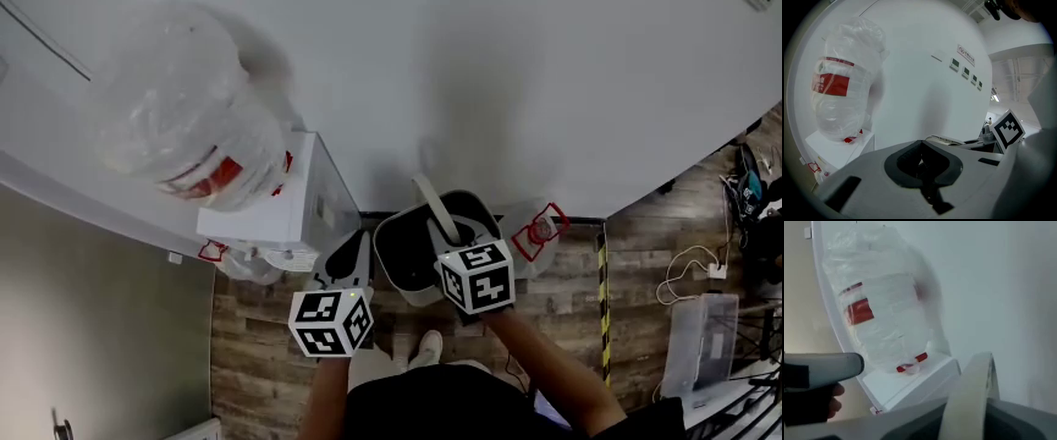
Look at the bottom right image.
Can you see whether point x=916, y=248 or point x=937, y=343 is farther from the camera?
point x=937, y=343
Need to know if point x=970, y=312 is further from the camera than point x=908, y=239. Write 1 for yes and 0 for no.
0
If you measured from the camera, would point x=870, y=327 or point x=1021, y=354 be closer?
point x=1021, y=354
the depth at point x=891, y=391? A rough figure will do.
41 centimeters
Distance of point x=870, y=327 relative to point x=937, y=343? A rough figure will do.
26 centimeters
